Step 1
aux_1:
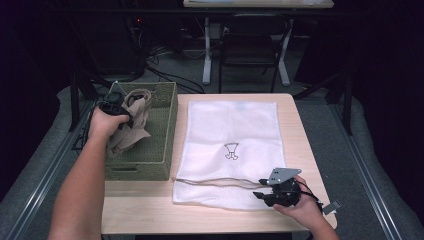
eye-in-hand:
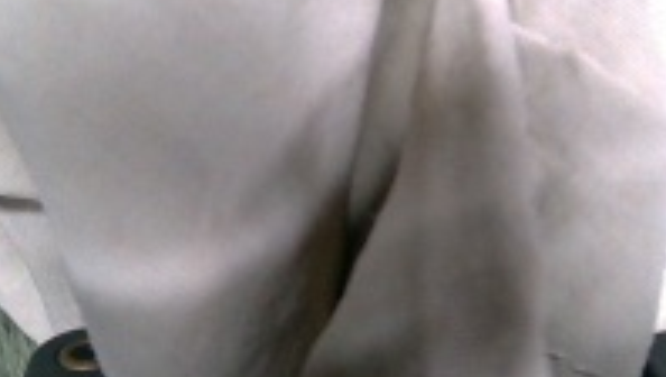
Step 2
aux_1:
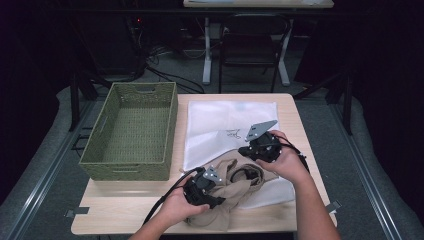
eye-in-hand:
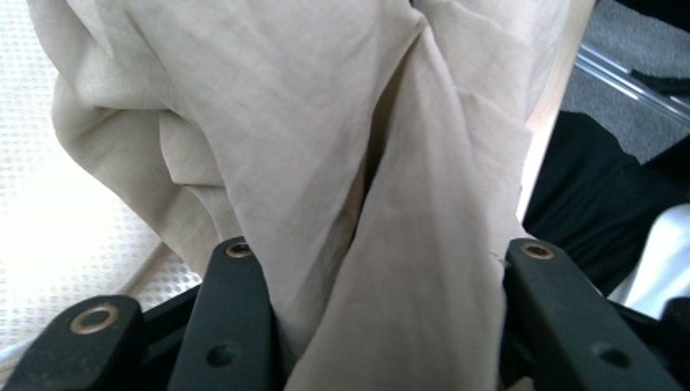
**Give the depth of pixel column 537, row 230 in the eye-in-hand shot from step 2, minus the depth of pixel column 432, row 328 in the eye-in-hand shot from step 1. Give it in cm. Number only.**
20.7

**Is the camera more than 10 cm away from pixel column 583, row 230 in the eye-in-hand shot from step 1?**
no

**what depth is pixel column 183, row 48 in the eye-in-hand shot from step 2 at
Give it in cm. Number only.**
6.4

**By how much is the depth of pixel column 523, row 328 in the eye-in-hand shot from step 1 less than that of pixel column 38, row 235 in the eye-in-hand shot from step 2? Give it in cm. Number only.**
7.5

